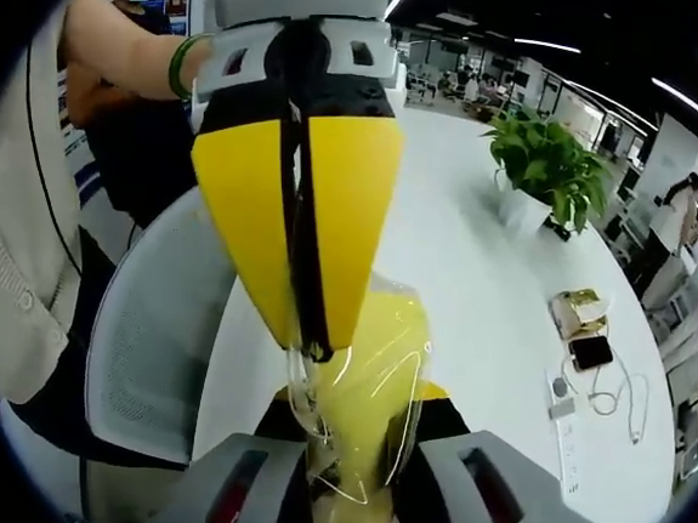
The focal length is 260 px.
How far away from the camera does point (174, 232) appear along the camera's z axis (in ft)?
1.16

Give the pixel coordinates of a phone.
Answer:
(594, 353)

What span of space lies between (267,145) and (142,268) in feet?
1.24

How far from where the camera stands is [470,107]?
4.39 meters

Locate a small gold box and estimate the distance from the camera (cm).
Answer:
(578, 306), 36.1 cm

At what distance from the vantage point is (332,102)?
0.06 m

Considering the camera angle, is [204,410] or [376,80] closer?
[376,80]

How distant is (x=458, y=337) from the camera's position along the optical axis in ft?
1.28

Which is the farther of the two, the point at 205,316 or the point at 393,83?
the point at 205,316

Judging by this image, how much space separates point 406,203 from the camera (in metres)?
0.65

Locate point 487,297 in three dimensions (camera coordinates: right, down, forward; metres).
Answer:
(0.272, 0.072, 0.449)

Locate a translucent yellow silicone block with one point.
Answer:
[378,387]

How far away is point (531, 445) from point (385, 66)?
48.6 centimetres

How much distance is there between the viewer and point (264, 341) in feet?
1.23

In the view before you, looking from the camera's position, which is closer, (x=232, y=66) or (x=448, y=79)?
(x=232, y=66)

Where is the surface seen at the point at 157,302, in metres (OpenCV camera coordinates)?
(-0.296, 0.063, 0.310)

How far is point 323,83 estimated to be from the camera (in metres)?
0.07

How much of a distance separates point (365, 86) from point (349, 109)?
0.01m

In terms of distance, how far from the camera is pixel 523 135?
0.45 m

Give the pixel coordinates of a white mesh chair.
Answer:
(153, 328)

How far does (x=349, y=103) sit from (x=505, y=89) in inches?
249.21
